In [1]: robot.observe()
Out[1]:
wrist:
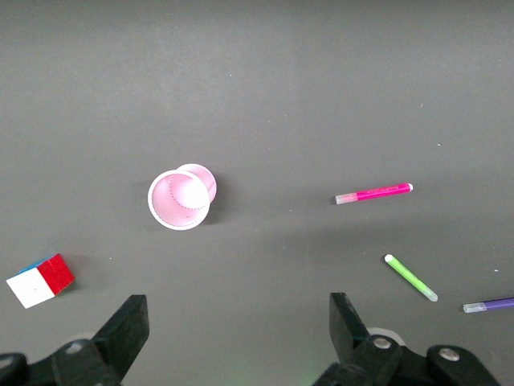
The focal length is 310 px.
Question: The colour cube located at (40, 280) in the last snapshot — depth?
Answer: approximately 20.7 inches

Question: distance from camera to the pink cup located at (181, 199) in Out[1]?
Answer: approximately 21.4 inches

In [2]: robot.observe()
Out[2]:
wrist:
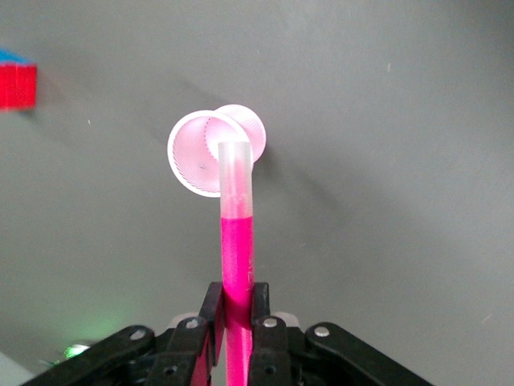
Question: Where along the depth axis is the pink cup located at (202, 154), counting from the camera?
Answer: approximately 15.4 inches

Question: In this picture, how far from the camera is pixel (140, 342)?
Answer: approximately 4.2 inches

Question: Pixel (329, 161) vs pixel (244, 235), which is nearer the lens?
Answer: pixel (244, 235)

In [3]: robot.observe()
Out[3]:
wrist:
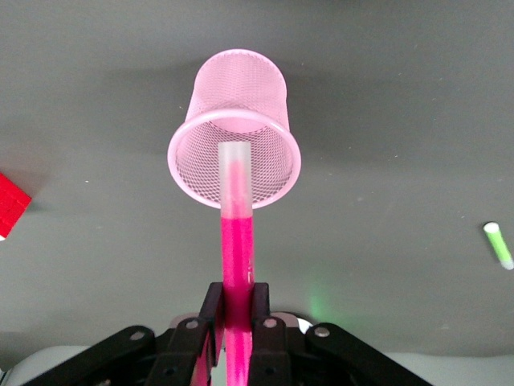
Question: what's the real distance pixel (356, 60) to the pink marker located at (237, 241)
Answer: approximately 7.7 inches

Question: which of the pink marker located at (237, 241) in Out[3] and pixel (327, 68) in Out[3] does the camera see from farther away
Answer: pixel (327, 68) in Out[3]

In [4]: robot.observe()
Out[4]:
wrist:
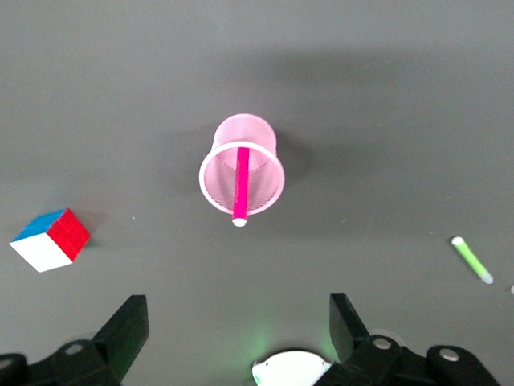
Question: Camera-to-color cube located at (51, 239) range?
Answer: approximately 16.8 inches

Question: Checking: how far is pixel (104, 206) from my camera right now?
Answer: approximately 18.4 inches

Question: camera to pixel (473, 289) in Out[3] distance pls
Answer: approximately 21.9 inches

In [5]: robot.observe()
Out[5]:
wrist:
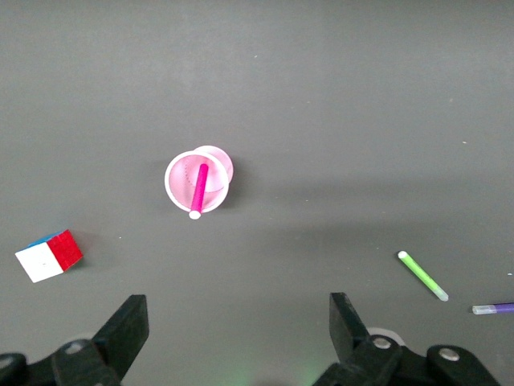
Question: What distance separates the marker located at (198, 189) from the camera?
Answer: approximately 17.8 inches

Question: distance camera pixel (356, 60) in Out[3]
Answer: approximately 10.0 inches

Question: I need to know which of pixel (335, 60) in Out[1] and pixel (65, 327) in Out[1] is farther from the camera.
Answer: pixel (65, 327) in Out[1]

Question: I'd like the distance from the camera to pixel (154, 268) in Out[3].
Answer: approximately 19.8 inches

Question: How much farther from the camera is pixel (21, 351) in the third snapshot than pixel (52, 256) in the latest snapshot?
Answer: 12.3 inches

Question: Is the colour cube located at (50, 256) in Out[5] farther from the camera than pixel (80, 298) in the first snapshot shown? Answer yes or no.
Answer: no

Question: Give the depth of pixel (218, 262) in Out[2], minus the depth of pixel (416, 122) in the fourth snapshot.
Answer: 3.4 inches

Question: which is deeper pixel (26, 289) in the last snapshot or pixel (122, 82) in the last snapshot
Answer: pixel (26, 289) in the last snapshot

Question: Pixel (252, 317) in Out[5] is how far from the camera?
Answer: approximately 24.0 inches

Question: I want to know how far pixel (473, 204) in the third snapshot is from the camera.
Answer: approximately 15.2 inches

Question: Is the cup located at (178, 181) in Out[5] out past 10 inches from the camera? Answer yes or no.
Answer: yes

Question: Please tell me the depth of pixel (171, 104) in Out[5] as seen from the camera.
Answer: approximately 19.8 inches

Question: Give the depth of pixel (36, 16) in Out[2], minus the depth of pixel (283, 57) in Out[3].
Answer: 5.5 inches

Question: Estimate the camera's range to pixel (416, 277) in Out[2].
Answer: approximately 16.8 inches

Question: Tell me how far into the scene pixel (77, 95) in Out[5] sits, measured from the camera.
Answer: approximately 19.8 inches

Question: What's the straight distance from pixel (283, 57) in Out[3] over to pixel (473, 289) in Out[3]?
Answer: approximately 21.8 inches

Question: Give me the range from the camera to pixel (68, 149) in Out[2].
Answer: approximately 18.1 inches

